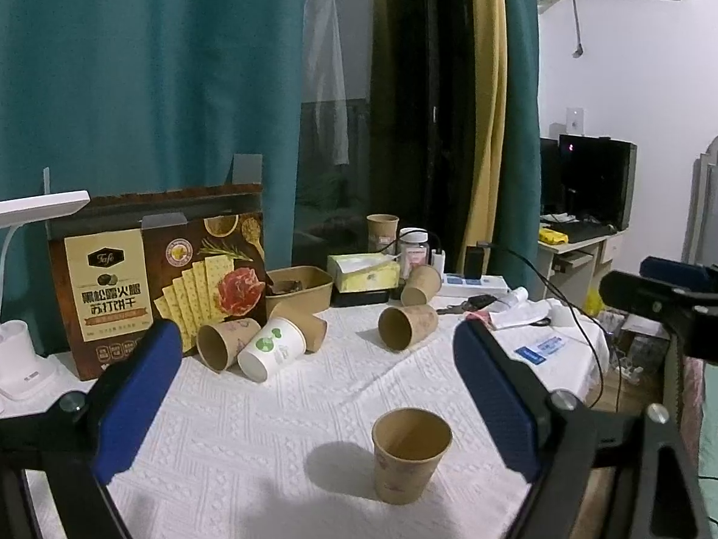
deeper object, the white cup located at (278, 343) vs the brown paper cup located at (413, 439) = white cup
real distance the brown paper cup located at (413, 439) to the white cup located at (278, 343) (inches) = 9.5
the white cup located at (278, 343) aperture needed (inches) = 2.3
